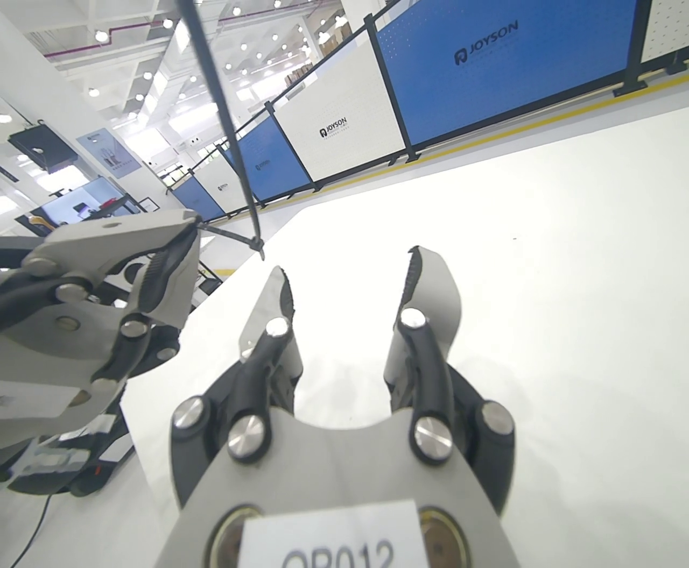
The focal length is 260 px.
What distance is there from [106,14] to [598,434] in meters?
7.70

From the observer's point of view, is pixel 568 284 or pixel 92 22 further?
pixel 92 22

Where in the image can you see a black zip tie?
(226, 115)

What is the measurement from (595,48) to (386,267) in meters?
2.22

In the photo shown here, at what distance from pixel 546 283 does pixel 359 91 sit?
2.48m

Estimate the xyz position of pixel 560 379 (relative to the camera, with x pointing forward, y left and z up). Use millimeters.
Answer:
(155, -135, -69)

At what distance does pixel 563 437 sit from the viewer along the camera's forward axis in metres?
0.14

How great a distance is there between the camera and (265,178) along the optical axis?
130.31 inches

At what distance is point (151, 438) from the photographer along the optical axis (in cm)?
28.3

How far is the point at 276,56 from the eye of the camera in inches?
211.99

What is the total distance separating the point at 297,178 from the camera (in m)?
3.07

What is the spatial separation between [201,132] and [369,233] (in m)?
6.61

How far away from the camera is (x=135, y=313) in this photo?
0.14m

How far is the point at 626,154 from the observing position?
26.2 centimetres

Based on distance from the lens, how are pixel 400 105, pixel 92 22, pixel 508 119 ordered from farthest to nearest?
1. pixel 92 22
2. pixel 400 105
3. pixel 508 119

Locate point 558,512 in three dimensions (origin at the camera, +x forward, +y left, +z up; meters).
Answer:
(0.117, -0.102, -0.117)

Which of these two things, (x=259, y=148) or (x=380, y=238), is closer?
(x=380, y=238)

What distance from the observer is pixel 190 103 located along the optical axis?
5.34 metres
